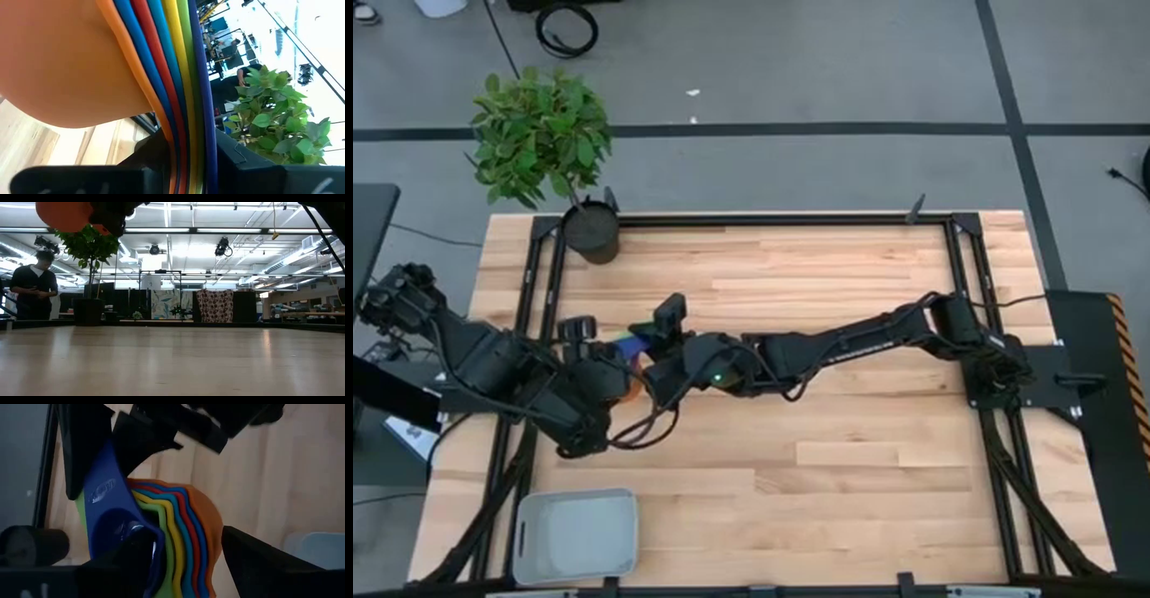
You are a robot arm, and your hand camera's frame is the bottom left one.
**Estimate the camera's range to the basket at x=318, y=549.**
308 millimetres

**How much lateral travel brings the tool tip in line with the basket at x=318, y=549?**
right: 247 millimetres

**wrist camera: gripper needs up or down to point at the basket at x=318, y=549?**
down

